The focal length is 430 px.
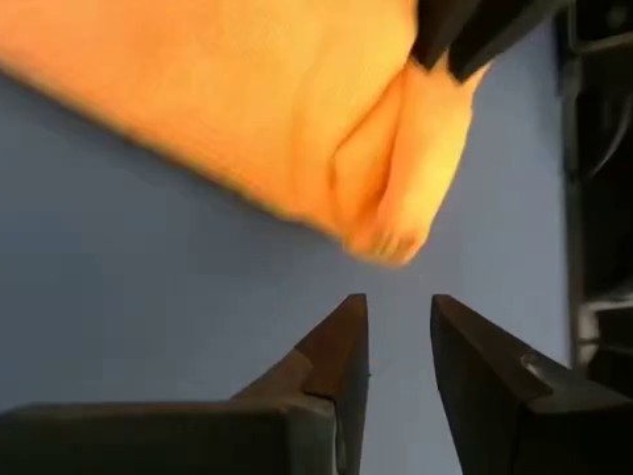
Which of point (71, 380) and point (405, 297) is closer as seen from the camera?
point (71, 380)

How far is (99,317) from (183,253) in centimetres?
2.6

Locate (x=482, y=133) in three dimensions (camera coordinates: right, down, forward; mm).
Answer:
(81, -51, 201)

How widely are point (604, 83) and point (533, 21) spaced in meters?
0.11

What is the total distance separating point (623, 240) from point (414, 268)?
17.2 centimetres

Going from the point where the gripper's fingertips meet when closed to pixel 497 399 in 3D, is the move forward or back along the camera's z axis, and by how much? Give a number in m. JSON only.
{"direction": "back", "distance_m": 0.044}

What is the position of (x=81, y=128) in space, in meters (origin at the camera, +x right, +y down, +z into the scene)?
(-0.057, -0.026, 0.109)

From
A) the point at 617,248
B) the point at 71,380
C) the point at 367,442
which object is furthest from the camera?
the point at 617,248

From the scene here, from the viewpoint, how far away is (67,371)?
0.11 metres

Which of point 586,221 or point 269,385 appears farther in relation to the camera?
point 586,221

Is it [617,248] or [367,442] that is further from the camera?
[617,248]

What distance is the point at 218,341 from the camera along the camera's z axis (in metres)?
0.13

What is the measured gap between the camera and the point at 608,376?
0.855 ft

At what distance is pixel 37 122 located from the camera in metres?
0.10

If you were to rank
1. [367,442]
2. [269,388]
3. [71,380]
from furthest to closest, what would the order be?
[367,442]
[71,380]
[269,388]

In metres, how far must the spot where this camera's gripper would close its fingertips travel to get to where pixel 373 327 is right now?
0.06

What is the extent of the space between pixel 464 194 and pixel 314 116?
89 millimetres

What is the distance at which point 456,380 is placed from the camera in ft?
0.27

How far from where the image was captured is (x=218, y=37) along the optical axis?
0.415 feet

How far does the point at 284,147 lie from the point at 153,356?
0.07 m

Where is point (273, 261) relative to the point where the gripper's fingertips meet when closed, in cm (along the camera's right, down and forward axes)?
(-3.5, -1.2, 3.2)

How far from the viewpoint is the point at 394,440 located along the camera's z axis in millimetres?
173

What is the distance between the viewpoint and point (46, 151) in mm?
105

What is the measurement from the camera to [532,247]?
0.764ft

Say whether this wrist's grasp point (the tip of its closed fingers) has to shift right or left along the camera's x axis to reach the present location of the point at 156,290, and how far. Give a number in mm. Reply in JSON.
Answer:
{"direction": "left", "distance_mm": 64}

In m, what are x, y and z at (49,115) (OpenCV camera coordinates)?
(-0.062, -0.028, 0.106)

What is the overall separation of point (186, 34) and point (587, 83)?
0.742ft
